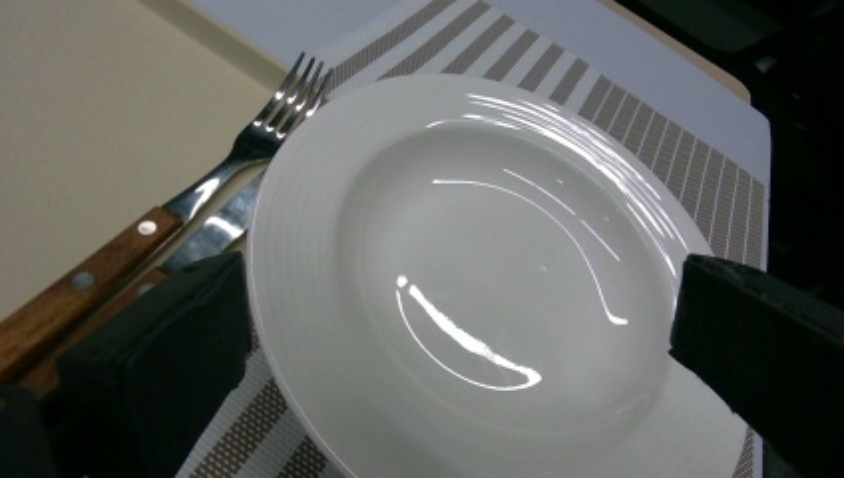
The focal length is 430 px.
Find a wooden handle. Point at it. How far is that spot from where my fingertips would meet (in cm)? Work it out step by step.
Where the fingertips would meet: pixel (455, 271), depth ≈ 11.2 cm
Wooden handle: pixel (32, 327), depth ≈ 13.1 cm
Ahead = object depth - fingertip depth = 13.1 - 11.2 = 1.9 cm
Right of the fingertips ≈ -12.7 cm
Down from the fingertips ≈ 1.9 cm
Straight-line distance = sqrt(ahead^2 + right^2 + down^2) = sqrt(1.9^2 + (-12.7)^2 + 1.9^2) = 13.0 cm
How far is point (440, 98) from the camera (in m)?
0.216
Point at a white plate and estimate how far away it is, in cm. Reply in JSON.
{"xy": [472, 241], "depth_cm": 20.6}
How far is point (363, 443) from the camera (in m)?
0.124
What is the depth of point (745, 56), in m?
0.625
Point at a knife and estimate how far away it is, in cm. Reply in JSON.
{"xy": [221, 230], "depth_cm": 17.3}
